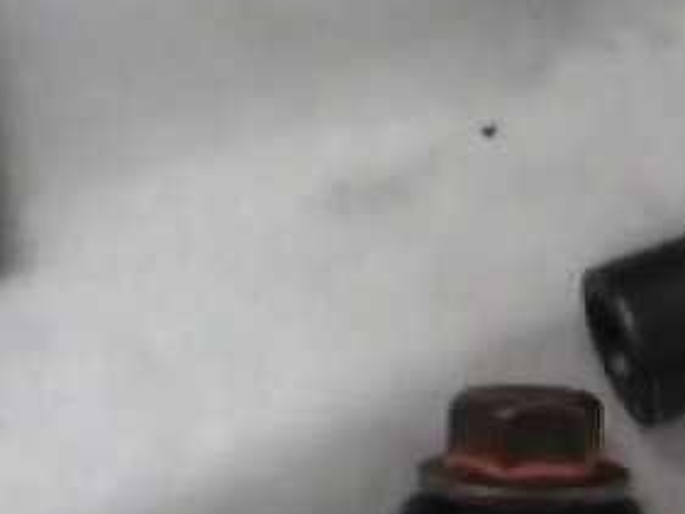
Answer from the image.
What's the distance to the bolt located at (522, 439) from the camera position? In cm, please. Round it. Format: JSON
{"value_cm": 11}

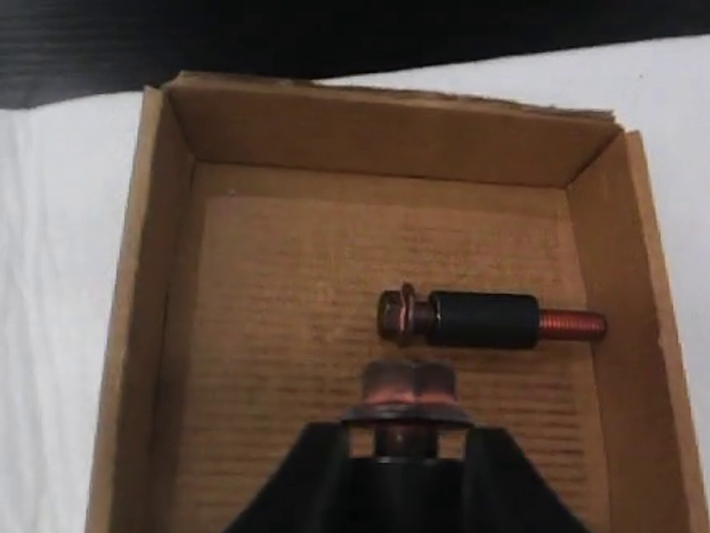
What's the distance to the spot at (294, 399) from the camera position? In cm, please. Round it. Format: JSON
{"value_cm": 25}

